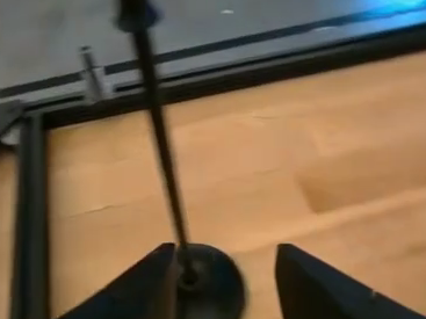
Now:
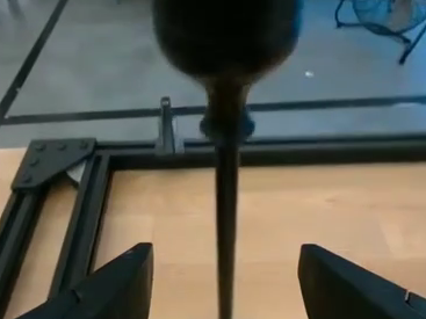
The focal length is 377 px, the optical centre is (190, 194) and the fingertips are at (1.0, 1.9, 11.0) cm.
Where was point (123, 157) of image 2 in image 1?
[55, 112]
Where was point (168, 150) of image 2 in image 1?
[99, 97]
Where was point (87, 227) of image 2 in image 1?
[36, 187]
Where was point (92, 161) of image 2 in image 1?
[23, 123]
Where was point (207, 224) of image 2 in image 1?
[149, 161]
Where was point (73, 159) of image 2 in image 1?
[3, 124]
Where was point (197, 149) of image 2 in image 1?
[128, 91]
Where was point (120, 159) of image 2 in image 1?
[52, 116]
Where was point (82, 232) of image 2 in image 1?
[32, 192]
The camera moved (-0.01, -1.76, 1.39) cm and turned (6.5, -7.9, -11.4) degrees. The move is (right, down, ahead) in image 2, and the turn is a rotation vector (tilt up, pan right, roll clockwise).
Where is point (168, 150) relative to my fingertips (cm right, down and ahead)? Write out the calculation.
Match in image 1: (99, 97)
Lens distortion: small
Without the rotation = (99, 97) rotated by (-6.5, 7.9, 11.4) degrees = (170, 133)
Parallax in y = 133 − 150 = -17 px
Pixels from centre = 133 − 194 = -61 px
Depth = (focal length × move down − pixels from centre × move ahead) ÷ parallax = (377 × (-1.76) − (-61) × 1.39) ÷ (-17) = (-663.52 − (-84.79)) ÷ (-17) = -578.73 ÷ (-17) = 34.0 cm
Right of the camera = (x − centre x) × depth ÷ focal length = (168 − 190) × 34.0 ÷ 377 = -2.0 cm
Down from the camera = (y − centre y) × depth ÷ focal length = (150 − 194) × 34.0 ÷ 377 = -4.0 cm
Offset = (right, down, depth) − fingertips = (-2.0, -4.0, 34.0) − (1.0, 1.9, 11.0) = (-3.0, -5.9, 23.0) cm
Is that point where the fingertips would close? no
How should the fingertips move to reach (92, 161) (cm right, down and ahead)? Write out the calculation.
Match in image 1: (23, 123)
Lens distortion: small
Without the rotation = (23, 123) rotated by (-6.5, 7.9, 11.4) degrees = (96, 144)
Parallax in y = 144 − 161 = -17 px
Pixels from centre = 144 − 194 = -50 px
Depth = (focal length × move down − pixels from centre × move ahead) ÷ parallax = (377 × (-1.76) − (-50) × 1.39) ÷ (-17) = (-663.52 − (-69.5)) ÷ (-17) = -594.02 ÷ (-17) = 34.9 cm
Right of the camera = (x − centre x) × depth ÷ focal length = (92 − 190) × 34.9 ÷ 377 = -9.1 cm
Down from the camera = (y − centre y) × depth ÷ focal length = (161 − 194) × 34.9 ÷ 377 = -3.1 cm
Offset = (right, down, depth) − fingertips = (-9.1, -3.1, 34.9) − (1.0, 1.9, 11.0) = (-10.1, -5.0, 23.9) cm
Is that point where the fingertips would close? no
